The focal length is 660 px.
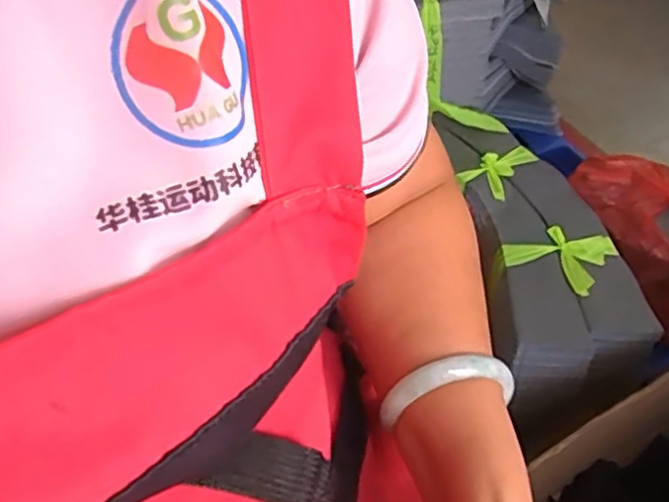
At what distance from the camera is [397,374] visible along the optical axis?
338mm

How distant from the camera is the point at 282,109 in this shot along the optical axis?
0.666ft

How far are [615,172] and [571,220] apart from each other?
15.9cm

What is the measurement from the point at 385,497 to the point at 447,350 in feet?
0.28

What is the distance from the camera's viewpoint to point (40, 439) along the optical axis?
0.555ft

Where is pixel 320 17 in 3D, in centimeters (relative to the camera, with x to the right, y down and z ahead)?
(-0.4, -7.1, 20.2)

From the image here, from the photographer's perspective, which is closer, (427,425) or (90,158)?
(90,158)

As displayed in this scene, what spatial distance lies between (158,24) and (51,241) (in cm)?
6.4

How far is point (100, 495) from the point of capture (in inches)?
6.81

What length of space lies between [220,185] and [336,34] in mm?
60

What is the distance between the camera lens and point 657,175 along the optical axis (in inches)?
42.47

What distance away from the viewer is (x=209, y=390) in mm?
202

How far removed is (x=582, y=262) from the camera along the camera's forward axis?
0.96 m

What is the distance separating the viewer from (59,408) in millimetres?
174

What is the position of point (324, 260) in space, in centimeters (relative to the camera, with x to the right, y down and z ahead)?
(-0.3, 0.3, 23.9)

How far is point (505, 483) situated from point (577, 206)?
85.0 cm

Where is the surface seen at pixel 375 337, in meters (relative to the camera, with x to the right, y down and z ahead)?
(0.022, 0.046, 0.354)

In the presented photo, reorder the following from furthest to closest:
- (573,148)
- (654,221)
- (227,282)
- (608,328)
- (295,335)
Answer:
1. (573,148)
2. (654,221)
3. (608,328)
4. (295,335)
5. (227,282)

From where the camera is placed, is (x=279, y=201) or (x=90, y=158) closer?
(x=90, y=158)

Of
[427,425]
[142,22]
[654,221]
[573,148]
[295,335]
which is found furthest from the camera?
[573,148]

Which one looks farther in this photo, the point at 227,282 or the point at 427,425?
the point at 427,425

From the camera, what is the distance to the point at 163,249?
7.35 inches

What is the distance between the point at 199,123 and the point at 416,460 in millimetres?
207
